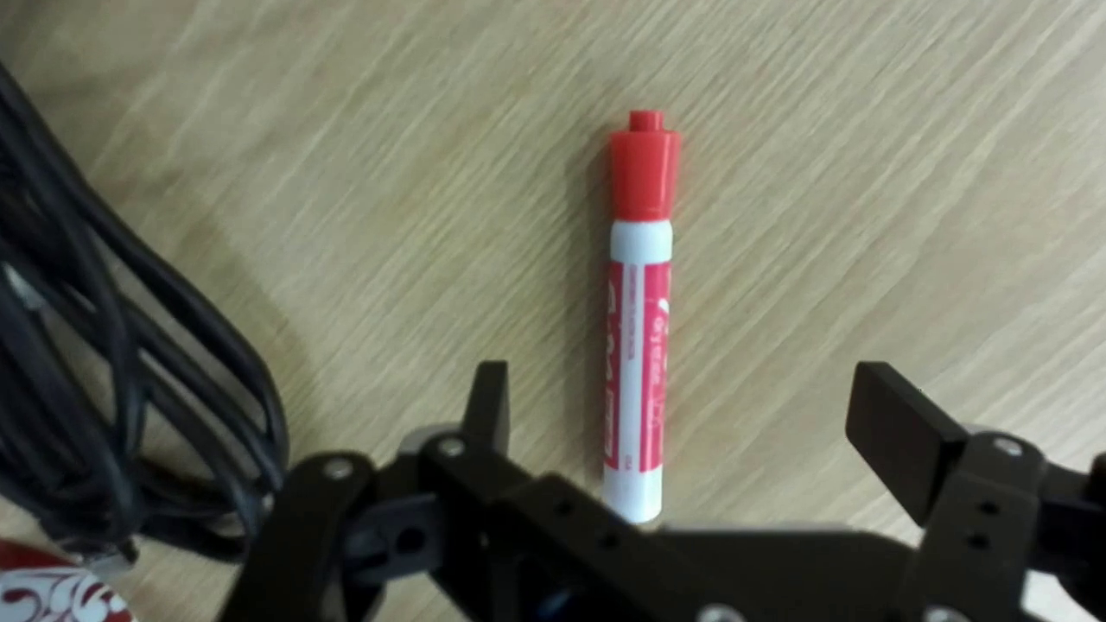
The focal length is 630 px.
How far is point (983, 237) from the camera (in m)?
0.19
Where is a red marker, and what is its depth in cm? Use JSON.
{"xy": [643, 145], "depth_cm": 15.8}
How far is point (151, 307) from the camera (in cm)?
15.8
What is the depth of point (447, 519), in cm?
11.4
